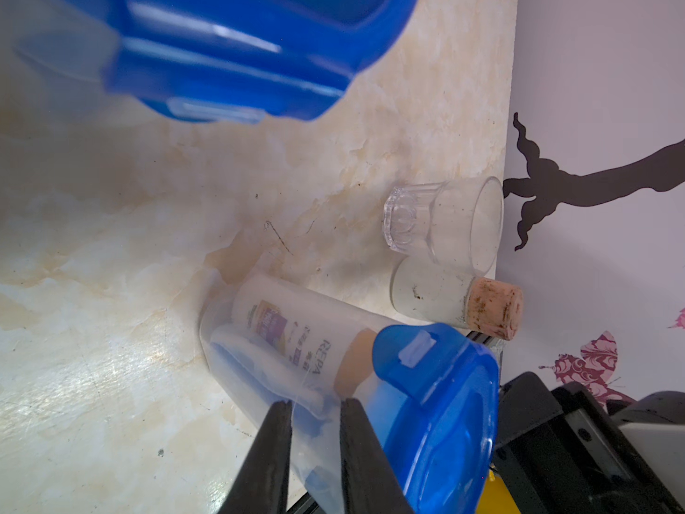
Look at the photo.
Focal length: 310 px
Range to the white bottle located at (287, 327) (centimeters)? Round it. 16
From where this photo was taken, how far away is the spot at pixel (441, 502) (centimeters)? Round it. 12
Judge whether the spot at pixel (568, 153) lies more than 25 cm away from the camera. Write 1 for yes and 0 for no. 1
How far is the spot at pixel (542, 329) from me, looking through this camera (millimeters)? 707
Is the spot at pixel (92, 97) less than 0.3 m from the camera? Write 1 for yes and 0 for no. 1
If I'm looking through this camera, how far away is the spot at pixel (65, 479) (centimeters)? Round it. 15
